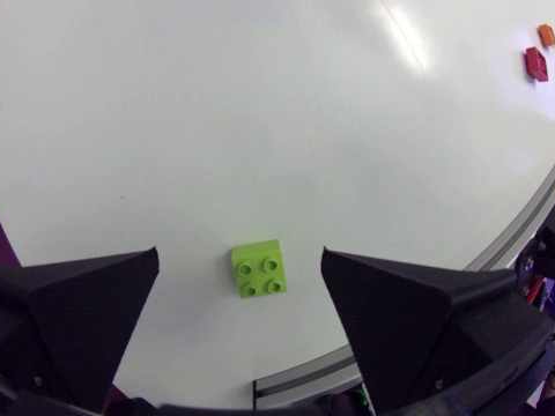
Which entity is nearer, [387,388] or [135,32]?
[387,388]

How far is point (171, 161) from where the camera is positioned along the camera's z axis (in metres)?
0.158

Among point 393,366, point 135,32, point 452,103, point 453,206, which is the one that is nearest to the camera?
point 393,366

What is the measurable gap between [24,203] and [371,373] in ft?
0.900

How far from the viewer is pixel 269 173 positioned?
0.545ft

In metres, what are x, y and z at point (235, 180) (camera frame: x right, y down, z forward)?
(-0.027, -0.017, 0.165)

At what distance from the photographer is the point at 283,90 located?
154 mm

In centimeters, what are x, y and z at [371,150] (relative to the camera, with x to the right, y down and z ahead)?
(6.5, -3.8, 16.9)

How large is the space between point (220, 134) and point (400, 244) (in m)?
0.155

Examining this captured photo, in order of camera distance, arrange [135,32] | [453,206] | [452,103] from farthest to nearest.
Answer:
[453,206]
[452,103]
[135,32]

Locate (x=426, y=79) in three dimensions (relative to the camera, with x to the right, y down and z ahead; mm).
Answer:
(118, -93, 159)

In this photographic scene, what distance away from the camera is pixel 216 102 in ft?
0.498

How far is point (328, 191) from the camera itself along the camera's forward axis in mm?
172

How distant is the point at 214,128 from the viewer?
0.156 m

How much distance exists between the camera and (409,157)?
0.566 ft

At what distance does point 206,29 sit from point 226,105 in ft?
0.185

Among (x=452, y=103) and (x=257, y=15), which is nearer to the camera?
(x=257, y=15)

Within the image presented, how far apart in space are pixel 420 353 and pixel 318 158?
0.133m

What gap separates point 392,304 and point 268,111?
0.131 m

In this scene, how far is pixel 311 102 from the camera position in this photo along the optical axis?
15.7cm

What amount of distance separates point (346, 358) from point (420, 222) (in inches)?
5.01

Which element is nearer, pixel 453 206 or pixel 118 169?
pixel 118 169

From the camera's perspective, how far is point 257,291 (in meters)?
0.160
